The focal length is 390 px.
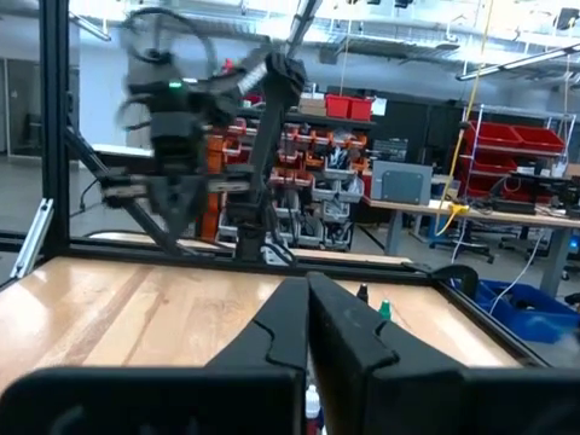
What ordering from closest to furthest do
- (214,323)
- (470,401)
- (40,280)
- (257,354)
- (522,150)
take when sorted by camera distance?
1. (470,401)
2. (257,354)
3. (214,323)
4. (40,280)
5. (522,150)

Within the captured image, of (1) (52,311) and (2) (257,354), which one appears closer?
(2) (257,354)

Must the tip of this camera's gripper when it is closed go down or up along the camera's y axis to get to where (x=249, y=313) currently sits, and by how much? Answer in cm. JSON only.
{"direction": "down", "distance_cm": 12.3}

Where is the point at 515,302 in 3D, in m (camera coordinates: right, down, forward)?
(1.487, 0.564, 2.650)

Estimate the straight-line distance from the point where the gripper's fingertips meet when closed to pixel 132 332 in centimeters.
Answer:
44.1

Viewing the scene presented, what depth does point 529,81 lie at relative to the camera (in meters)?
4.824

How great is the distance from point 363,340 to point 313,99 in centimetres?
230.2

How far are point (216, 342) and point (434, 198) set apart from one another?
7.562 ft

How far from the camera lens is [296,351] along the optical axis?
0.064m

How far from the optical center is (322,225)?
93.64 inches

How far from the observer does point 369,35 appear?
15.131 feet

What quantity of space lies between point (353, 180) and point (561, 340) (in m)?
1.598

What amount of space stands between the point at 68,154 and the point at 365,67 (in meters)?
4.548

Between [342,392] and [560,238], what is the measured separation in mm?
3331

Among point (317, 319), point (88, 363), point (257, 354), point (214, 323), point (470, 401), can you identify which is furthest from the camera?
point (214, 323)

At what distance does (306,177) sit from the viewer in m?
2.292

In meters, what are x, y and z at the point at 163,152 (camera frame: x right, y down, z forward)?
(-0.146, -0.074, 0.442)

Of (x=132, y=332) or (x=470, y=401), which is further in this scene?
(x=132, y=332)

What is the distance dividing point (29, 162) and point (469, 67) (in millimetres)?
5373

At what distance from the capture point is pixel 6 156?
430.9 cm

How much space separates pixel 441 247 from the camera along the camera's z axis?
376.1cm

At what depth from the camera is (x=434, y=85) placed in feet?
15.579

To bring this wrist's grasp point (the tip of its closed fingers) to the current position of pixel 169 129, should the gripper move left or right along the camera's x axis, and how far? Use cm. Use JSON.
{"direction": "left", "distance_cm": 13.6}

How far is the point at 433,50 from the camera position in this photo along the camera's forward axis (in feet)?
15.501

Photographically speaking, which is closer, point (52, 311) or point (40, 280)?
point (52, 311)

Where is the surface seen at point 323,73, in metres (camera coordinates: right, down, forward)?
(0.391, -1.731, 4.710)

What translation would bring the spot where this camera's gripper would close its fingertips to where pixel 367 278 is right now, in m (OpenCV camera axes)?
(0.145, 0.099, 0.654)
